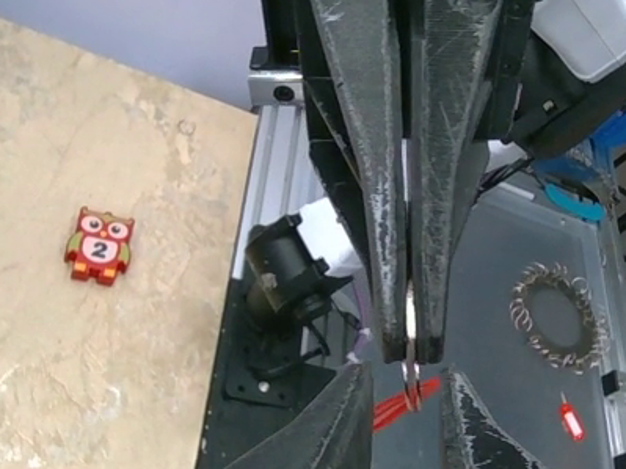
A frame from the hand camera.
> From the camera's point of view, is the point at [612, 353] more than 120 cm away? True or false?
false
